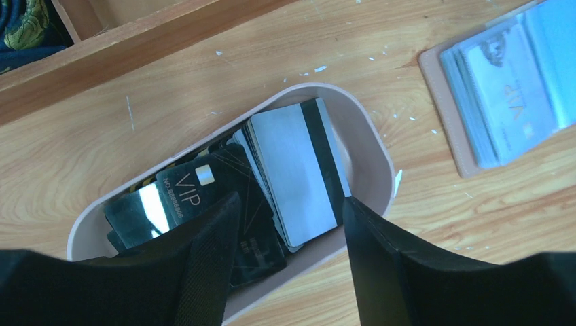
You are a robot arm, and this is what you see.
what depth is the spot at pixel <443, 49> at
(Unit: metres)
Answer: 0.216 metres.
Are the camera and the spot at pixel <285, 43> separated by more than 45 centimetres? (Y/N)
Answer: N.
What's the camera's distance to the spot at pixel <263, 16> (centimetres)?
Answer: 19.8 centimetres.
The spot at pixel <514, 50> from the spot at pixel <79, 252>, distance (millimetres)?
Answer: 309 millimetres.
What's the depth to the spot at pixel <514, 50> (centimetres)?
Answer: 21.0 centimetres.
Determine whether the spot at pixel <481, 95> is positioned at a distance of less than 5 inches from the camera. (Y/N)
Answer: N.
